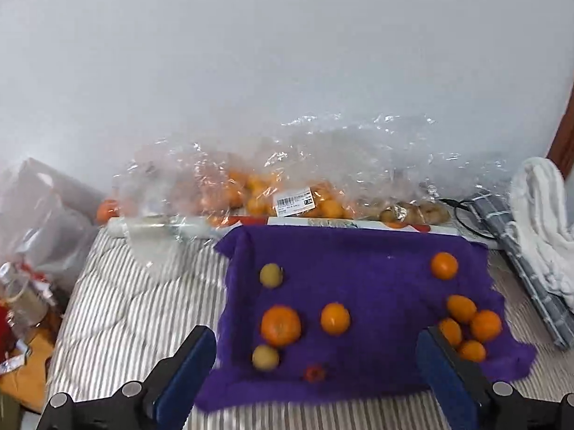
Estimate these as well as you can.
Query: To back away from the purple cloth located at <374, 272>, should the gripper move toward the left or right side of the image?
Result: left
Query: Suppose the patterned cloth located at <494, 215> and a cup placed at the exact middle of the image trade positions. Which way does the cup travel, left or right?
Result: right
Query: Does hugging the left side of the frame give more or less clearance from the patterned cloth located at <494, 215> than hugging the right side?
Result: more
